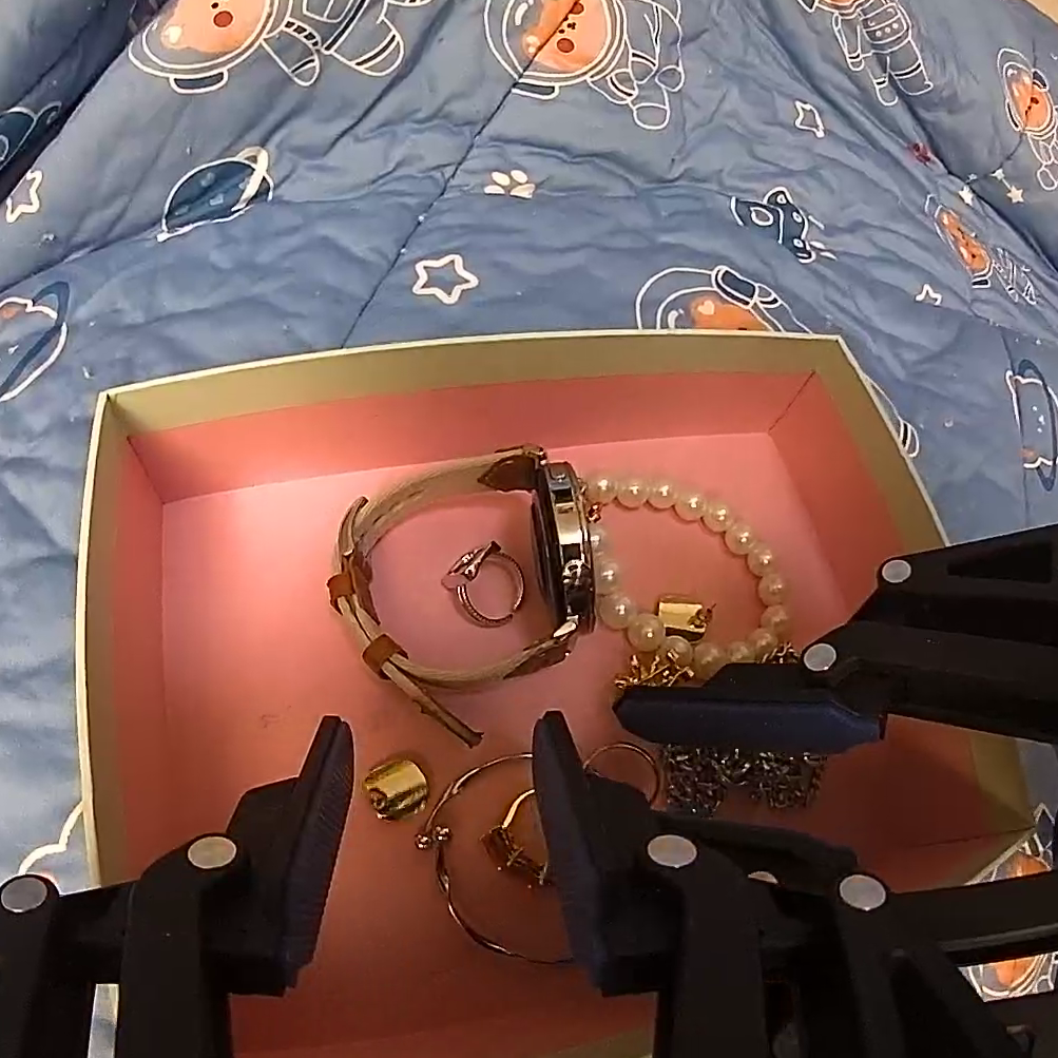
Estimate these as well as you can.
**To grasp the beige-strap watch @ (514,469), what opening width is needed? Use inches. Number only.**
2.5

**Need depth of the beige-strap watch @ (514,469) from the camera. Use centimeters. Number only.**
15.6

